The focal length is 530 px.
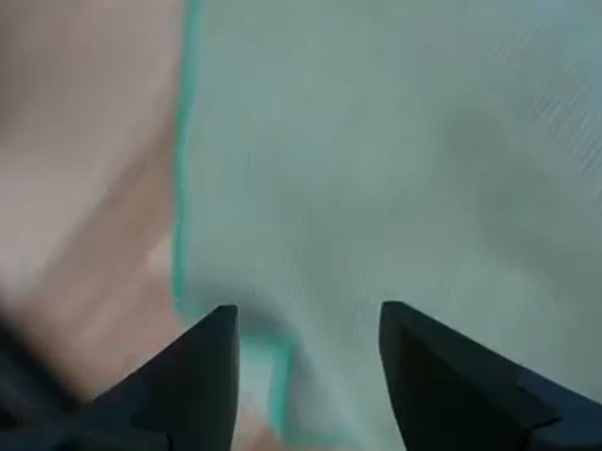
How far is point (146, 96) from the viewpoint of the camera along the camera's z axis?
0.22m

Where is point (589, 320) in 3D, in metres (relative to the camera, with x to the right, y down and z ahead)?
(0.108, 0.036, 0.206)

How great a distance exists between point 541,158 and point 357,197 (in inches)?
2.60

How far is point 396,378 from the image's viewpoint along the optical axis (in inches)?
3.81

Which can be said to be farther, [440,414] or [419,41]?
[419,41]

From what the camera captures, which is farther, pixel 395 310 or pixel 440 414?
pixel 395 310

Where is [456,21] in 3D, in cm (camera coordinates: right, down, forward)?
(5.2, -6.9, 18.3)

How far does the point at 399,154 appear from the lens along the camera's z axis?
0.664ft

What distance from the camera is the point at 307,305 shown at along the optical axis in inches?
9.22

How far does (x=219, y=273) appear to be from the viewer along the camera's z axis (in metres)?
0.24

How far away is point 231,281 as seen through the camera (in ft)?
0.79

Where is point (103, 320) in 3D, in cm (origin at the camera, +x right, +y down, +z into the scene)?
(-10.5, 5.0, 26.8)

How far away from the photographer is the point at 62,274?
0.869 feet

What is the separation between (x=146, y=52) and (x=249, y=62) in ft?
0.15

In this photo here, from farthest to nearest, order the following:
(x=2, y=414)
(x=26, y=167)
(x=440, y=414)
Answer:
(x=2, y=414)
(x=26, y=167)
(x=440, y=414)

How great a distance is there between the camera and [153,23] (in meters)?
0.21

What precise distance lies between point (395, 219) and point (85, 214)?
147mm

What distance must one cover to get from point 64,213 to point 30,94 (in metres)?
0.06

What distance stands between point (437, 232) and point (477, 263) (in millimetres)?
20

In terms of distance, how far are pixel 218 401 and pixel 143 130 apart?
0.560 feet

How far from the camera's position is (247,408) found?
263 mm

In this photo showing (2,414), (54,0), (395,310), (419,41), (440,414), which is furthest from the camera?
(2,414)
